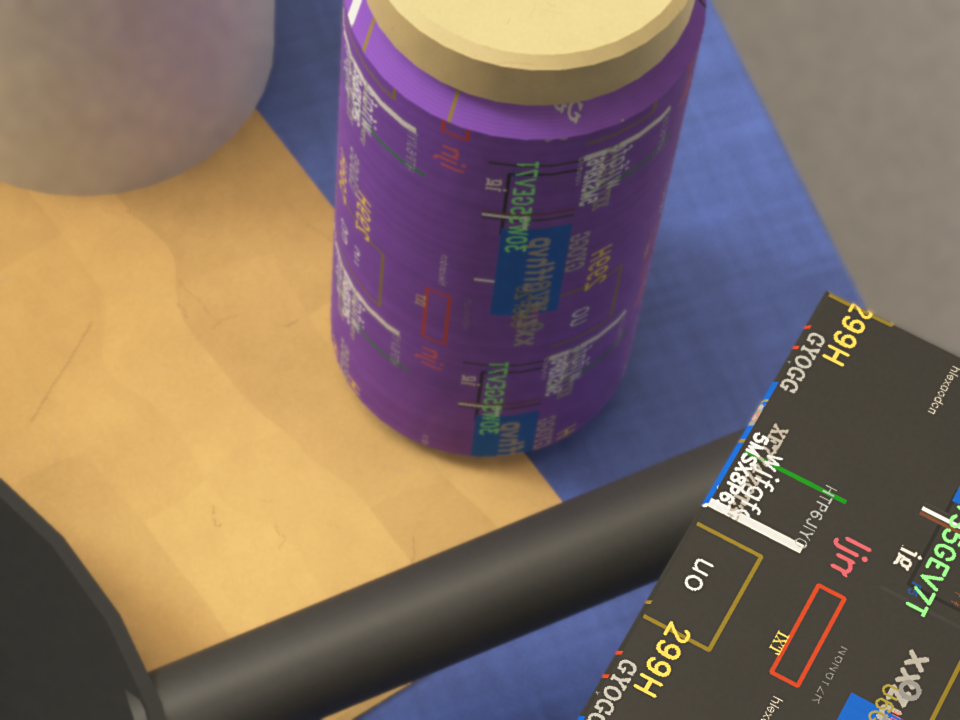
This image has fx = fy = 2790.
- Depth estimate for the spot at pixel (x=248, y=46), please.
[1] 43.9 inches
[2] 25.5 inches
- 2
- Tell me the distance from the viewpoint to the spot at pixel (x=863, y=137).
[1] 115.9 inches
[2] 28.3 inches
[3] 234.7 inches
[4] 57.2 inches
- 4
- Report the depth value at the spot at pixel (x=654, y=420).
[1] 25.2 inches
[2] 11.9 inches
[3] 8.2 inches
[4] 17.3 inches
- 1
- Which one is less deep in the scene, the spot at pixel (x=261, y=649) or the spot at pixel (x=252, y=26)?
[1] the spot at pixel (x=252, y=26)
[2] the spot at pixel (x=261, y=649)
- 2
